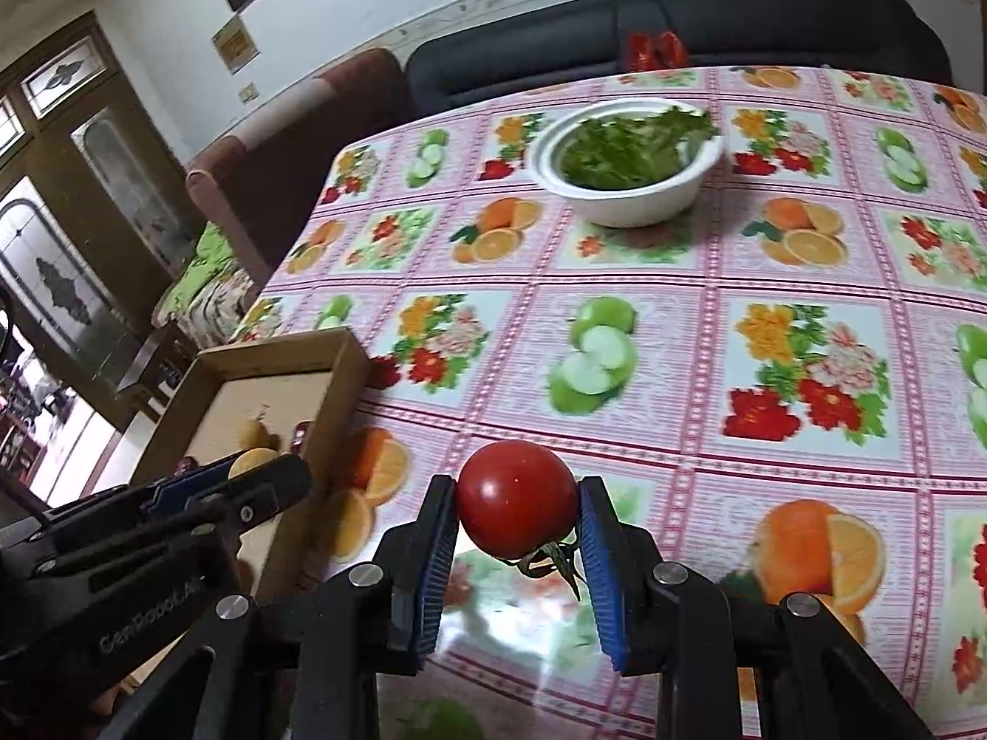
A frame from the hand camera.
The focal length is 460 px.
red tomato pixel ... (517, 508)
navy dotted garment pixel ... not found
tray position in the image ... (279, 354)
